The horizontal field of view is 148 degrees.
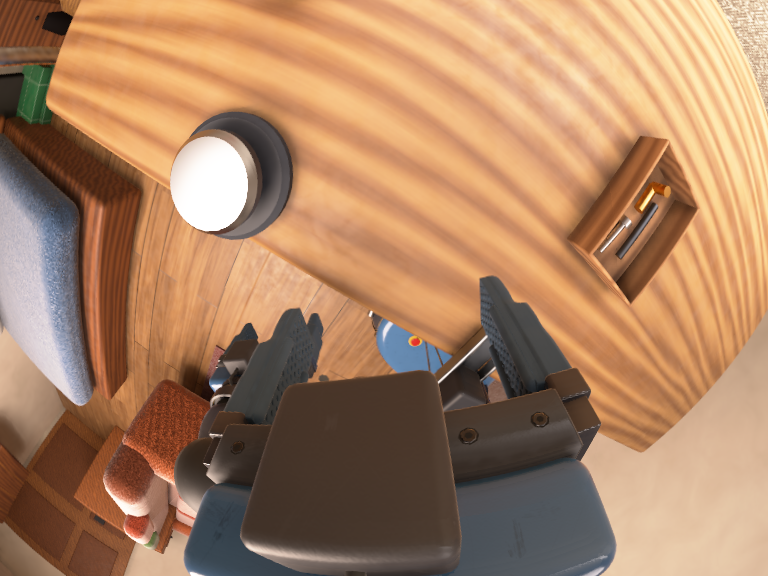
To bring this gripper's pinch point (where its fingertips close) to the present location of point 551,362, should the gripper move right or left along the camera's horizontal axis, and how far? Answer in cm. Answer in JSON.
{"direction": "right", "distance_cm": 5.1}

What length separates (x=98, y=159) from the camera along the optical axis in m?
0.917

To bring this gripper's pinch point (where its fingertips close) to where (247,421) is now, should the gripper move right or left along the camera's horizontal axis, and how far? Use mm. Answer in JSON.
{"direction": "left", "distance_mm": 53}

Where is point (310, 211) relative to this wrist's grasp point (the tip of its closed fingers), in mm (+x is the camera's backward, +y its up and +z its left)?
(-160, 100, 86)

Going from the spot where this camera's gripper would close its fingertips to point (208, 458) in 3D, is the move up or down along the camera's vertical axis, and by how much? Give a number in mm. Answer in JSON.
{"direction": "down", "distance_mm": 41}

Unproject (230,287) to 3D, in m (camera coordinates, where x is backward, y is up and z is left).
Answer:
(-1.253, 0.002, 0.711)

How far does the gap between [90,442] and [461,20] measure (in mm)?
5150

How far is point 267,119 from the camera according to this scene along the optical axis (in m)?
0.267

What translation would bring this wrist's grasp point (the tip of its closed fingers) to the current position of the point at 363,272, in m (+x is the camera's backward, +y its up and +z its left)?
(-0.194, 0.033, 0.029)

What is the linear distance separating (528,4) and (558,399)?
0.384m

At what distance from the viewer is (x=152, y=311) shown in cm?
133.5

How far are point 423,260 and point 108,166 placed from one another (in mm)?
1652

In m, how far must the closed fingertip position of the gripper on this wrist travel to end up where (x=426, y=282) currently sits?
0.206

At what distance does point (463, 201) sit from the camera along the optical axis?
0.310 meters

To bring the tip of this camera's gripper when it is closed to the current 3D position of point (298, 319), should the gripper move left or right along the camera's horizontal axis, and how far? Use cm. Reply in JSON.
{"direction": "left", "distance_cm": 4.9}

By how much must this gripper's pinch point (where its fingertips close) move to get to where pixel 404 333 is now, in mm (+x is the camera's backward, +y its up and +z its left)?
(-863, -143, -67)

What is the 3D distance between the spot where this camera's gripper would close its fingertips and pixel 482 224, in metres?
0.214

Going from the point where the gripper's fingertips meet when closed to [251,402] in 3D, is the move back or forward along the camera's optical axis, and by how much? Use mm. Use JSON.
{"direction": "back", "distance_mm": 61}

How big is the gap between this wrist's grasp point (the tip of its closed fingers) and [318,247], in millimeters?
206

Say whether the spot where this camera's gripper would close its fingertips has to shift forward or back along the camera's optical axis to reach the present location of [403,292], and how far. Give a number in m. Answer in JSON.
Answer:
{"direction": "forward", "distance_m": 0.206}
